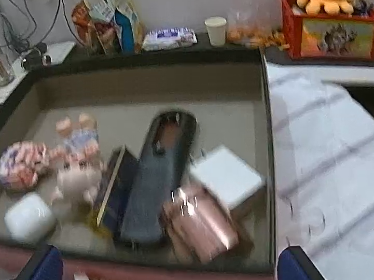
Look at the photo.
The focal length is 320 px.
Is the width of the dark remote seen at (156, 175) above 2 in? Nope
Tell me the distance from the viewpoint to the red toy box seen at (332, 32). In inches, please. 33.3
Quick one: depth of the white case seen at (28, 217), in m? 0.250
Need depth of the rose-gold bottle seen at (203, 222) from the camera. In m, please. 0.194
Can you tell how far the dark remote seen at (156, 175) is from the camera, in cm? 26.5
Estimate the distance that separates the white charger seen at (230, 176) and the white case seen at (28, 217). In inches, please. 6.6
